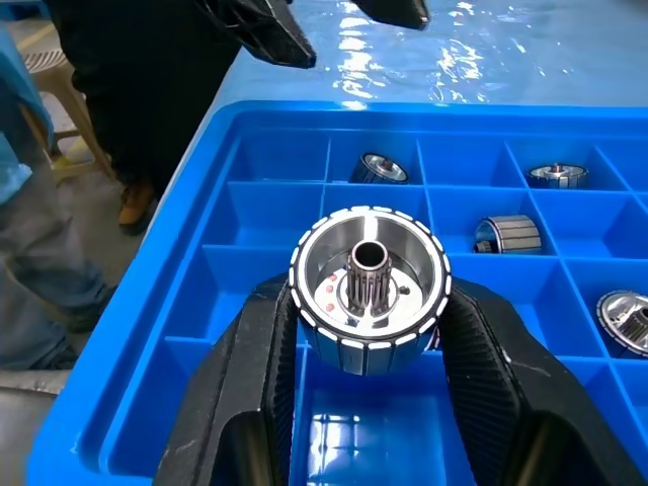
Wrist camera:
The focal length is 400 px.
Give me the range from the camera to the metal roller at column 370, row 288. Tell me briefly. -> Roughly 3.2 inches.
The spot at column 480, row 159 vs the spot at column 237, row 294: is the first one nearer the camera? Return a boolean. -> false
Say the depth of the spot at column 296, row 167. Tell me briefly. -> Looks like 10.0 inches.
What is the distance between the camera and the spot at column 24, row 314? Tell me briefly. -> Roughly 33.7 inches.
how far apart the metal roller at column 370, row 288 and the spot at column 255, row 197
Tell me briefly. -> Straight line: 5.8 inches.
